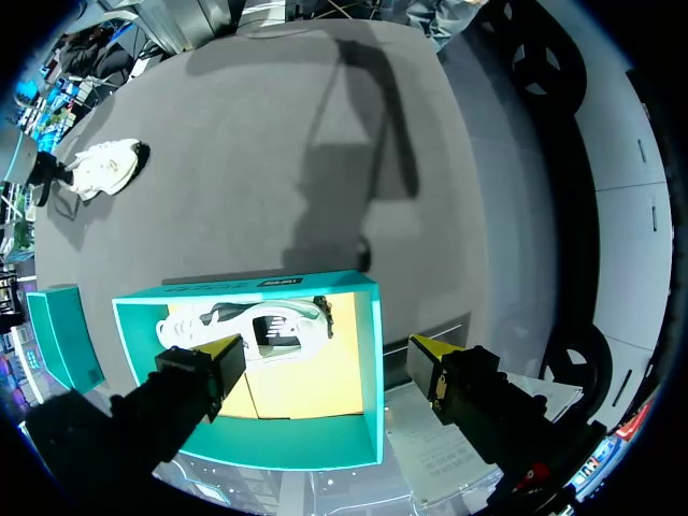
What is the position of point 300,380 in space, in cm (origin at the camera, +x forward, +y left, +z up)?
(36.3, 6.5, -22.0)

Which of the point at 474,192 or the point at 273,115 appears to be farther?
the point at 474,192

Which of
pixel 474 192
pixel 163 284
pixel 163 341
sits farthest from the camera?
pixel 474 192

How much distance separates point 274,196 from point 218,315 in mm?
203

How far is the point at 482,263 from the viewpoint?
1.259 ft

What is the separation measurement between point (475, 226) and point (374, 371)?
32.6 cm

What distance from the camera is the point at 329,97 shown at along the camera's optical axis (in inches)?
13.64

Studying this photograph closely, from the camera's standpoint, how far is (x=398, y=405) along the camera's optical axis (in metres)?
0.319

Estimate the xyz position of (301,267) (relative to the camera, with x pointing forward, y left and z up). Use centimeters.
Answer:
(35.8, 5.6, -1.6)

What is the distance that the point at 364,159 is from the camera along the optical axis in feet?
1.172

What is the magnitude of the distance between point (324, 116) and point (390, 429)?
20.27 inches

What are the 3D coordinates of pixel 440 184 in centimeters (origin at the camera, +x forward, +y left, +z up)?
(36.9, -18.8, 13.2)

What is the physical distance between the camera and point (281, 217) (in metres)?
0.352

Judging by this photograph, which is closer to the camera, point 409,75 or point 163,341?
point 163,341

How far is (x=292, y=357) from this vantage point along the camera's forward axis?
0.260 m

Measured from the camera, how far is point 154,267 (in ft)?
1.109

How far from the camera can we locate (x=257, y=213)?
34.9cm

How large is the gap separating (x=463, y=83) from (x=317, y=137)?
0.405 m

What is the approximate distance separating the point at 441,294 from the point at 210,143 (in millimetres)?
508

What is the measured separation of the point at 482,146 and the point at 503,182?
91 mm

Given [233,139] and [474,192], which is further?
[474,192]

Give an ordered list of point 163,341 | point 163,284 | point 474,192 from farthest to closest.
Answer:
point 474,192
point 163,284
point 163,341

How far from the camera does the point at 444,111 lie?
1.193 feet
